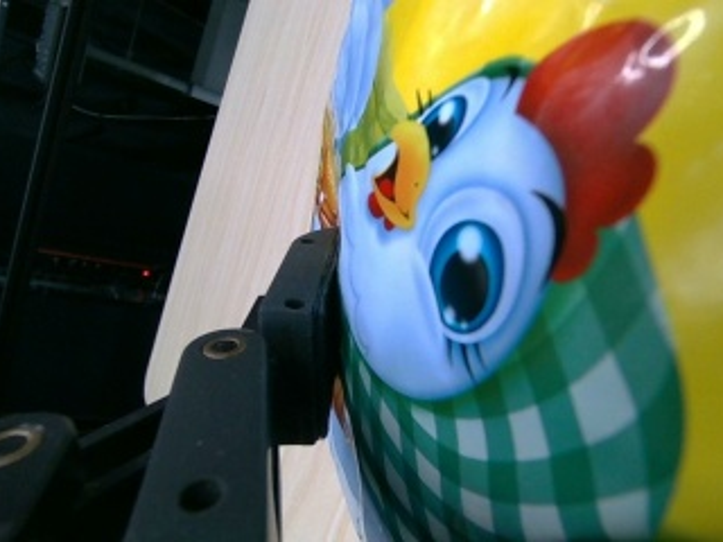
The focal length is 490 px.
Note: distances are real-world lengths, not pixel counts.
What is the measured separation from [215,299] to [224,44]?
53.55 inches

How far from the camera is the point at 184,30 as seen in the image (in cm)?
175.5

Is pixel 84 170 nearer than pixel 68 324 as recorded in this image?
No

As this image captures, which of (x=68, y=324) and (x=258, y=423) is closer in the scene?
(x=258, y=423)

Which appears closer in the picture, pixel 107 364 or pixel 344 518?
pixel 344 518

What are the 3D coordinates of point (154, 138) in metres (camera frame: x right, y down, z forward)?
(-0.721, -0.465, 1.781)

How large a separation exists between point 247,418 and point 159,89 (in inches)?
72.03

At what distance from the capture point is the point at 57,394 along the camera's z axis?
1.365 meters

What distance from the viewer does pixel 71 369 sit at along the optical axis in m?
1.389

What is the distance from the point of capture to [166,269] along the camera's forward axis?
1909mm

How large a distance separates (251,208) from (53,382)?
126.4cm

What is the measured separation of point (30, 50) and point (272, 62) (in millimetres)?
1433

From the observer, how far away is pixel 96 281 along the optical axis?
183.9cm

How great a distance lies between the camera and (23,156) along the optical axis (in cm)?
145.0

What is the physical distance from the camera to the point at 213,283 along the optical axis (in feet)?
1.416

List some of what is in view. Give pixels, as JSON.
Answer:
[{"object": "pouch", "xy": [552, 294]}]

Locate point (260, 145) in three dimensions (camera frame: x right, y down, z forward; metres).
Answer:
(-0.079, -0.100, 0.397)

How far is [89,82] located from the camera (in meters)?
1.589
